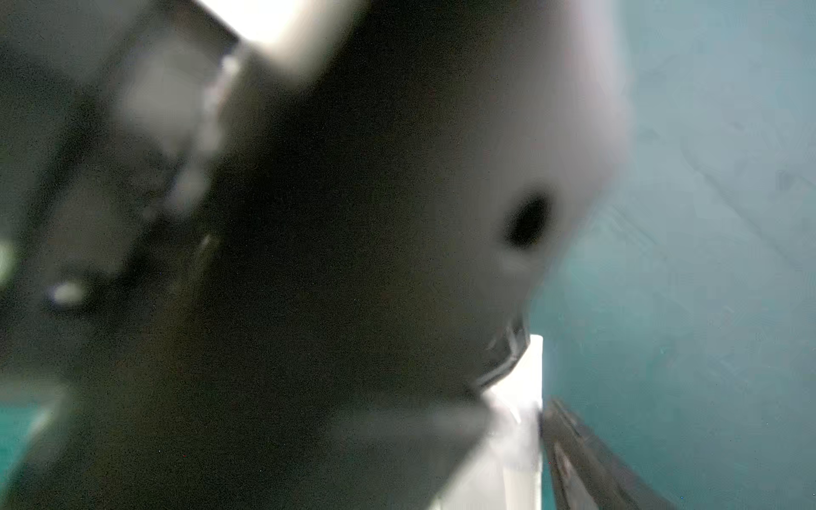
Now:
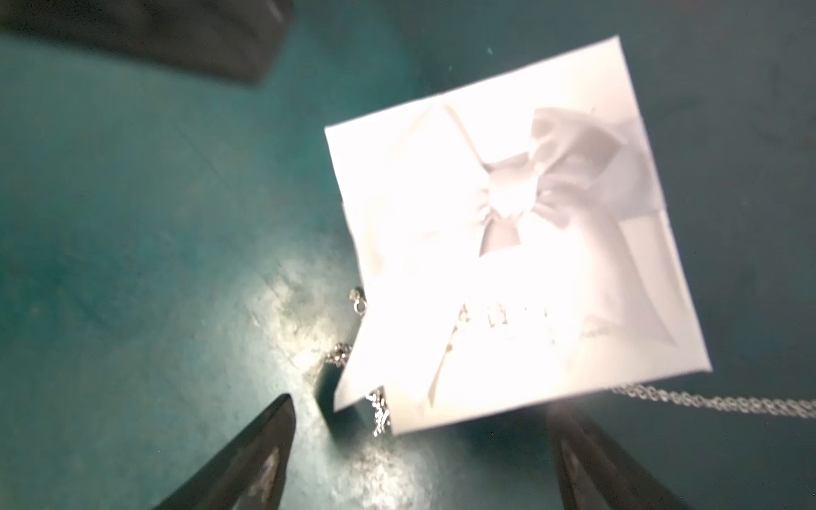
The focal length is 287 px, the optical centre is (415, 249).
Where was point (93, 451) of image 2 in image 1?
out of view
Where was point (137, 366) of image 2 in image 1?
out of view
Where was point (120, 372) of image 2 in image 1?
out of view
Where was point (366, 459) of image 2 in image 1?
out of view
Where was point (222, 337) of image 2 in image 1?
out of view
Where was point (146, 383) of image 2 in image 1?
out of view
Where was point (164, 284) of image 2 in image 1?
out of view
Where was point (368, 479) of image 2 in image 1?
out of view
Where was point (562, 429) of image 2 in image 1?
on the gripper
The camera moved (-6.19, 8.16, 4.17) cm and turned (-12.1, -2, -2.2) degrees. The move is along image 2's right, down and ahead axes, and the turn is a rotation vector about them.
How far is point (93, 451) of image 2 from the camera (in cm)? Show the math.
Same point in image 1: out of view, so can't triangulate
Estimated depth ≈ 11.7 cm
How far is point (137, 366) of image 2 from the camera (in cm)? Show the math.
Same point in image 1: out of view, so can't triangulate
Estimated depth ≈ 11.7 cm
